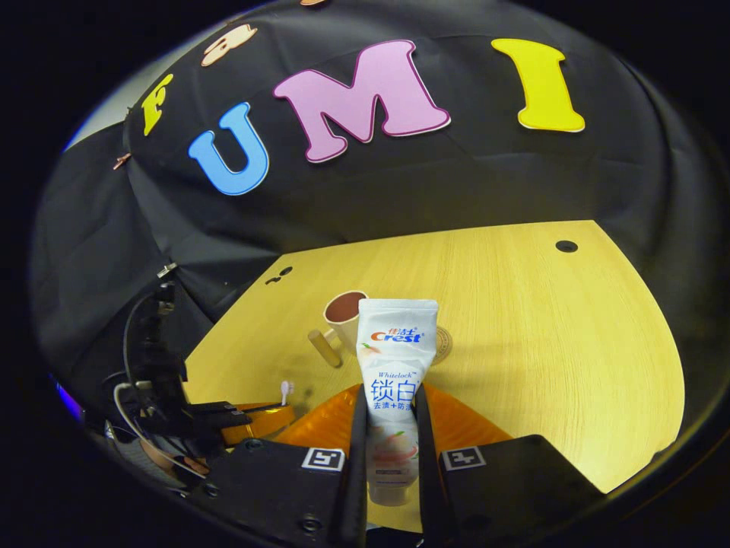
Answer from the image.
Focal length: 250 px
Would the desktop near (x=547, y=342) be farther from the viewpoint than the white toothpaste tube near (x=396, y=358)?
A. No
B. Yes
B. Yes
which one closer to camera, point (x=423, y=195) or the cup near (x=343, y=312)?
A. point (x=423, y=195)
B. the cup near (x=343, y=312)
B. the cup near (x=343, y=312)
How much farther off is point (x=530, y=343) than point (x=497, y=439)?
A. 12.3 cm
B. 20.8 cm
B. 20.8 cm
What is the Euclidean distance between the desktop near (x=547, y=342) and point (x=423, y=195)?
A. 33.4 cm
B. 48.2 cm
B. 48.2 cm
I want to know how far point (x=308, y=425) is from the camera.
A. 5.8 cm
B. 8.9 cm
B. 8.9 cm
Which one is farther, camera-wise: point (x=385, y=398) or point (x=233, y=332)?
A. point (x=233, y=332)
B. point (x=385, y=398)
A. point (x=233, y=332)
